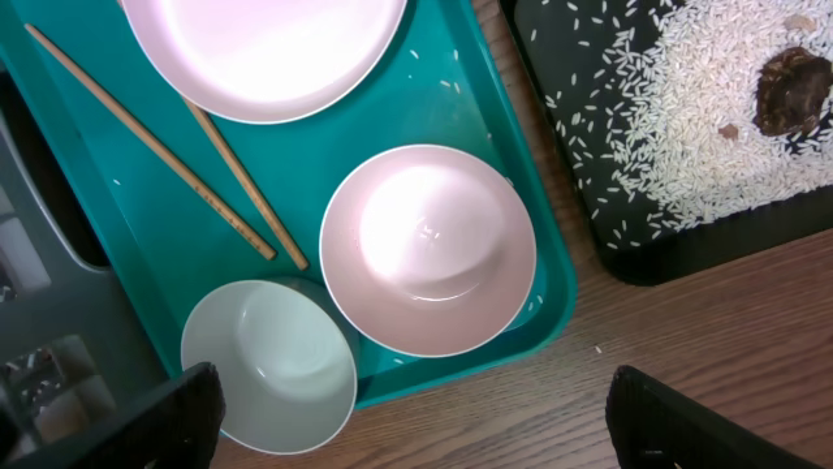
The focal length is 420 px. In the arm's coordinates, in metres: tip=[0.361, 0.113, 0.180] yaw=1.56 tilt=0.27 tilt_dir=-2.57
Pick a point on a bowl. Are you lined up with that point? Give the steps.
Bowl: pixel (426, 246)
Going straight down, the gripper lands at: (458, 231)
Offset right in the image ≈ -0.020 m
Offset up in the image ≈ -0.011 m
Image right, in the arm's axes = (cos(yaw), sin(yaw)) = (cos(1.56), sin(1.56)) = (0.011, 1.000)
Image up, in the arm's axes = (-sin(yaw), cos(yaw)) = (-1.000, 0.011)
Move = offset right × image right + offset up × image up = -0.020 × (0.011, 1.000) + (-0.011) × (-1.000, 0.011) = (0.011, -0.020) m
New position = tip + move = (0.361, 0.113) + (0.011, -0.020) = (0.372, 0.093) m
Distance to move = √(0.011² + (-0.020)²) = 0.023 m
Lined up (within 0.02 m)? 0.023 ≥ 0.02, so no
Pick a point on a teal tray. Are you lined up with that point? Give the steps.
Teal tray: pixel (177, 253)
Going straight down, the gripper lands at: (458, 231)
Offset right in the image ≈ -0.210 m
Offset up in the image ≈ -0.026 m
Image right, in the arm's axes = (cos(yaw), sin(yaw)) = (cos(1.56), sin(1.56)) = (0.011, 1.000)
Image up, in the arm's axes = (-sin(yaw), cos(yaw)) = (-1.000, 0.011)
Move = offset right × image right + offset up × image up = -0.210 × (0.011, 1.000) + (-0.026) × (-1.000, 0.011) = (0.024, -0.210) m
New position = tip + move = (0.361, 0.113) + (0.024, -0.210) = (0.385, -0.097) m
Distance to move = √(0.024² + (-0.210)²) = 0.211 m
Lined up (within 0.02 m)? 0.211 ≥ 0.02, so no
